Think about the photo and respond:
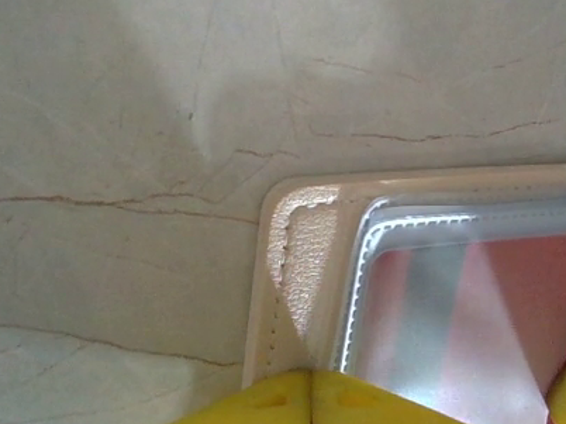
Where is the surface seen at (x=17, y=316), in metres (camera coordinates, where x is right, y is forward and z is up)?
(-0.032, 0.069, -0.013)

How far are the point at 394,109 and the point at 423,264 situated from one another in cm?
2.9

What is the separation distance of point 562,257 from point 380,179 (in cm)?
5.1

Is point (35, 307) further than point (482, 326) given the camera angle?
No

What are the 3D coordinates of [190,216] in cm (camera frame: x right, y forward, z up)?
(-1.2, 7.3, -0.1)

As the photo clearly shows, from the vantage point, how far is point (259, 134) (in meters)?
0.073

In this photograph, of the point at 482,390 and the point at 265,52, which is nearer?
the point at 265,52

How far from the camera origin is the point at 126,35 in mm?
60

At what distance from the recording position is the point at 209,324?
83 mm

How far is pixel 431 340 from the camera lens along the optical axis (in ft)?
0.339

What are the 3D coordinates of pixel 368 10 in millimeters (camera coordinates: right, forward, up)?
(11, 72, 27)

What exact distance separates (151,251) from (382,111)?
3.8cm

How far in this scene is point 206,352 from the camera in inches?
3.34

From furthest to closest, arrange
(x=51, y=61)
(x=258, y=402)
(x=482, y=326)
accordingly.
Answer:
(x=482, y=326) → (x=258, y=402) → (x=51, y=61)

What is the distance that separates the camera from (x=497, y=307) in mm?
108

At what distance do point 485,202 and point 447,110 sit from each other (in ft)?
0.067

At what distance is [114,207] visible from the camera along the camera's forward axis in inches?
2.69

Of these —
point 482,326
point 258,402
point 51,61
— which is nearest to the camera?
point 51,61

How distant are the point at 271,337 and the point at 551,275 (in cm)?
6.1

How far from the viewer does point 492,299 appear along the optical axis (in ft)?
0.348

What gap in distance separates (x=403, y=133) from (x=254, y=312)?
0.035 m

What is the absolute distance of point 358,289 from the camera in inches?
3.60

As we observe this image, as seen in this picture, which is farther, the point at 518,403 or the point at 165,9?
the point at 518,403
